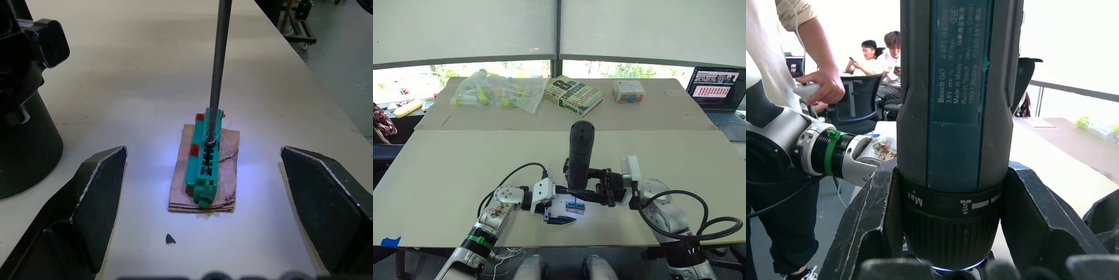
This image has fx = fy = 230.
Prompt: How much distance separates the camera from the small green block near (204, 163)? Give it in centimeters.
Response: 9.3

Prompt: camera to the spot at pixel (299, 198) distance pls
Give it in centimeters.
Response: 8.6

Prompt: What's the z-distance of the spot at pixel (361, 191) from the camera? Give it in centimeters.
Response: 6.2

